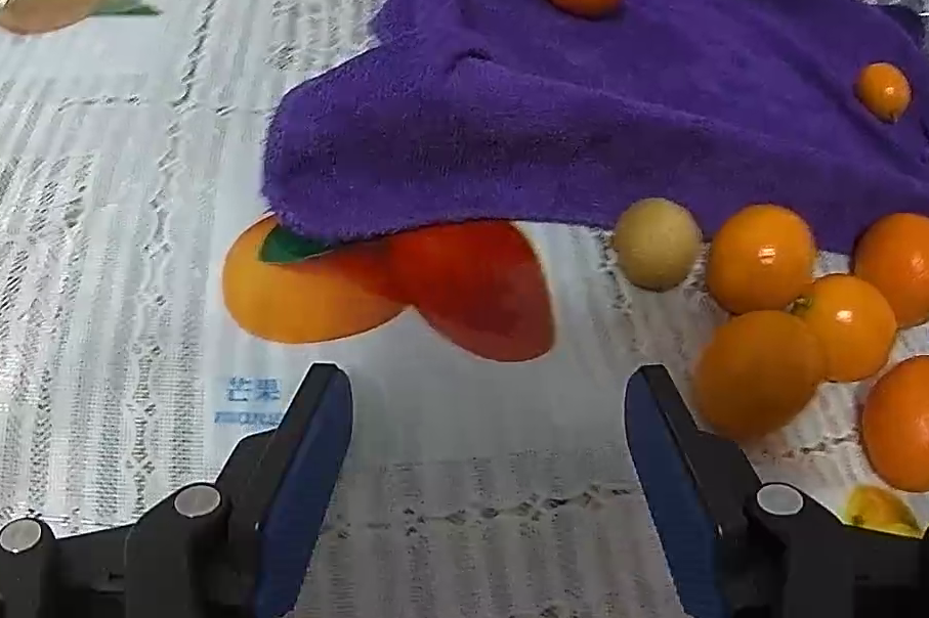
Q: If the arm slides the small yellow-green fruit near <657, 234> to the right in the image, does that move it away from or toward the orange near <919, 420>?
[a] toward [b] away from
A: a
Q: Does moving the small yellow-green fruit near <657, 234> to the image centre require decreasing its x-coordinate?
[a] yes [b] no
A: a
